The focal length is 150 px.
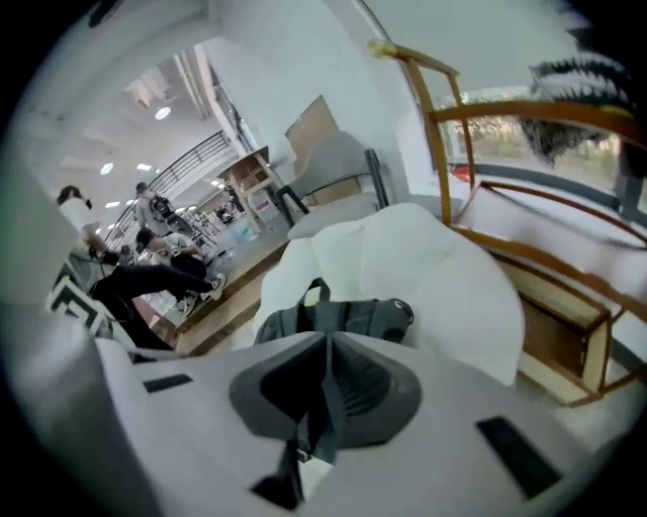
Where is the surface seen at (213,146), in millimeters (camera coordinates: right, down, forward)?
(-4322, -4242, 4287)

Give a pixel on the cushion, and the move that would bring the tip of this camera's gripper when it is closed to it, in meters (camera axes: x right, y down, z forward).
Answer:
(435, 274), offset (0.222, -0.020, 0.159)

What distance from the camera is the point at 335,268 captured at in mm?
540

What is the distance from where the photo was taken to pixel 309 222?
68.8 centimetres

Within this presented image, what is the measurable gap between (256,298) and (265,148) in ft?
4.565

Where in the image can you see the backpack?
[334, 318]

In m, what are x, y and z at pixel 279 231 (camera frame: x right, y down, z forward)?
(-0.494, -0.270, 1.549)

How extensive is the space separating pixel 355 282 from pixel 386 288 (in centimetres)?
13.0

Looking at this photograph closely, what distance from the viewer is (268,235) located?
1.595 m

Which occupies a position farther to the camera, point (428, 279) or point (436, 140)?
point (428, 279)

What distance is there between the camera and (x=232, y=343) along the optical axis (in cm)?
91.7

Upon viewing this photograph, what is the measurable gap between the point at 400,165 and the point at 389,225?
0.380 m

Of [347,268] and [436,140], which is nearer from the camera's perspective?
[436,140]

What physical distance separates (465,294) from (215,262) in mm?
2215

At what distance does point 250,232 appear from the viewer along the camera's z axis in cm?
200.1

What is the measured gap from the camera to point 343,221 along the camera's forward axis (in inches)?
21.22

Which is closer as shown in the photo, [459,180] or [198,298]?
[459,180]

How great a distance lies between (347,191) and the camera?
0.948 meters

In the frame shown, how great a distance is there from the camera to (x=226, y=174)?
124.7 cm
